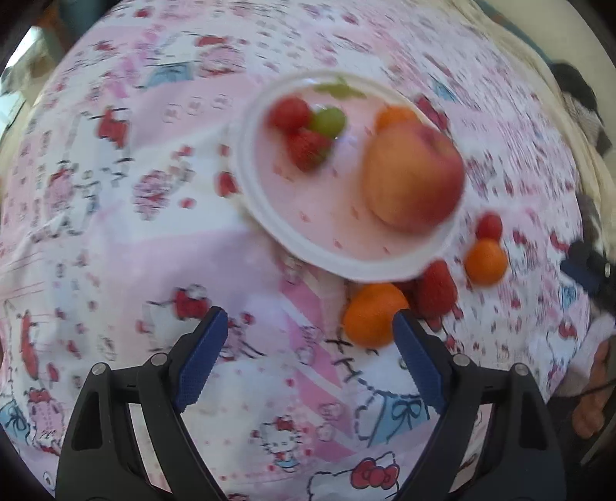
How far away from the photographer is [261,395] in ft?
0.408

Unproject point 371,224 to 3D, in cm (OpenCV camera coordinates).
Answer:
(4.8, -1.8, 17.9)

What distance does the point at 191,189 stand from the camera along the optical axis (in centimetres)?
14.5

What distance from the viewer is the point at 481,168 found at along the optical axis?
0.217m

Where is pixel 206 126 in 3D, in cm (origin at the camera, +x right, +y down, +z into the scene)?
(-8.1, -9.4, 15.7)

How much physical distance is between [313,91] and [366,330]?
7.94 inches

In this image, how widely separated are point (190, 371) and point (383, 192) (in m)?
0.142

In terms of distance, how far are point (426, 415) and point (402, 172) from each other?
0.568 ft

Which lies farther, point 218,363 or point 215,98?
point 215,98

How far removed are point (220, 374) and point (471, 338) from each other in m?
0.201

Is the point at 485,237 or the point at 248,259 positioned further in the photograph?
the point at 485,237

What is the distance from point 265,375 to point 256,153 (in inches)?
5.96

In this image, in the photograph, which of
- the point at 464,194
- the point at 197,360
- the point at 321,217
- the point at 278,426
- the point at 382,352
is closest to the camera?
the point at 197,360

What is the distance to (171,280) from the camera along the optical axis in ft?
0.394

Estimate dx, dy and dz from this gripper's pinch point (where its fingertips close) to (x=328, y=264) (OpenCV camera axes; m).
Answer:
(0.012, -0.024, 0.009)

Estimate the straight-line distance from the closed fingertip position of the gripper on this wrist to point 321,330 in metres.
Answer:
0.030

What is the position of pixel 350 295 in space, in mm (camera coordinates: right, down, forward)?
(28, 33, 159)

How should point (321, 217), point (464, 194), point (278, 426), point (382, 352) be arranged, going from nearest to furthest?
1. point (278, 426)
2. point (382, 352)
3. point (321, 217)
4. point (464, 194)

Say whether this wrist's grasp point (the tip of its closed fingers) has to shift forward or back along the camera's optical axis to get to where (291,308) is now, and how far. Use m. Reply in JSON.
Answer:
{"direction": "forward", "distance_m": 0.020}

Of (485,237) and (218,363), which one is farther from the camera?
(485,237)

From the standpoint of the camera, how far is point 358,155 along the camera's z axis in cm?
19.3

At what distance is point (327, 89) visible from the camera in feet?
0.620

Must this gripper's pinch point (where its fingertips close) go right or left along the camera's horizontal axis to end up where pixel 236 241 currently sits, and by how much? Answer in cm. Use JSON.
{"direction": "left", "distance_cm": 4.4}

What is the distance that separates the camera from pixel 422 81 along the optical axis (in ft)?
0.702

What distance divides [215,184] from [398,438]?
0.221m

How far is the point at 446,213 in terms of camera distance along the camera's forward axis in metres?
0.141

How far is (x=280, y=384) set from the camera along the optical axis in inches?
5.18
